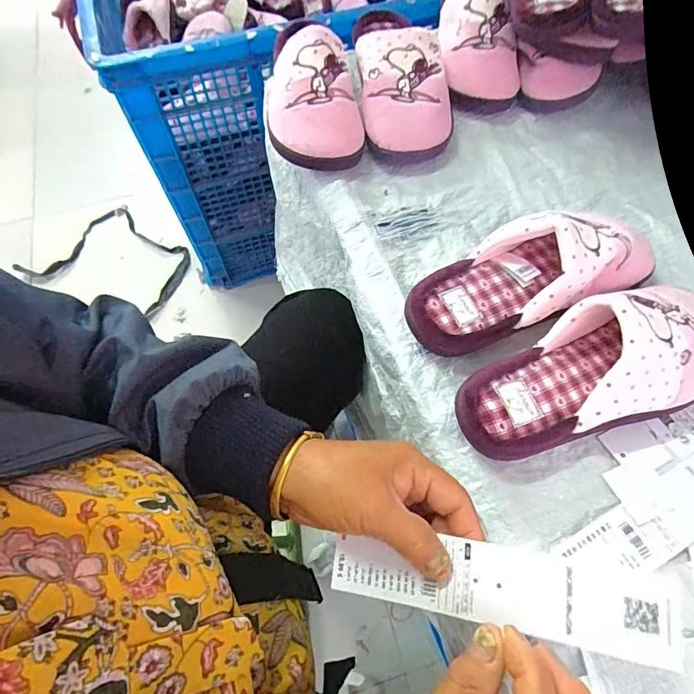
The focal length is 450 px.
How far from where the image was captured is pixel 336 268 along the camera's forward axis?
1.811 ft

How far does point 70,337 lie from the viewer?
288 mm

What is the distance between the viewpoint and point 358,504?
26.1cm

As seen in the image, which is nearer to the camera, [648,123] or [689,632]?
[689,632]

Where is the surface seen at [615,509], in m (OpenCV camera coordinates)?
(0.199, 0.120, 0.331)

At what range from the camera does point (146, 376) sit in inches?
11.78

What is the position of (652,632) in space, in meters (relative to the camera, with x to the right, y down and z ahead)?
(0.159, 0.149, 0.233)

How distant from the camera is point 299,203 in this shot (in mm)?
554

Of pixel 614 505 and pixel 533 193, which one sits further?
pixel 533 193

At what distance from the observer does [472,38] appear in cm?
50.5

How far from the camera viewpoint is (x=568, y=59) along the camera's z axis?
1.631 ft

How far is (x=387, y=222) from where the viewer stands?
1.496ft

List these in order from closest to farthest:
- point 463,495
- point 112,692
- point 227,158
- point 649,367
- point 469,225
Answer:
point 112,692, point 463,495, point 649,367, point 469,225, point 227,158

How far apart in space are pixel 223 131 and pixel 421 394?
0.603 m

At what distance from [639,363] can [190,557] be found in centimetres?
31.0

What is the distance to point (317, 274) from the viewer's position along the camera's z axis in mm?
583

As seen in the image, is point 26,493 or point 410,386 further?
point 410,386

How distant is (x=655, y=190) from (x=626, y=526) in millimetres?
364

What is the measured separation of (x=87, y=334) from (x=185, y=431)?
9.2 cm

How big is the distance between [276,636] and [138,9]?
0.992 m

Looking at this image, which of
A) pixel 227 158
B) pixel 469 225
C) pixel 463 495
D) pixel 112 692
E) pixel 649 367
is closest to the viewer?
pixel 112 692

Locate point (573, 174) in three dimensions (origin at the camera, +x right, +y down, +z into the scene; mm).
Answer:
(251, -192, 495)

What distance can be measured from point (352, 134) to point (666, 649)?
1.552 ft
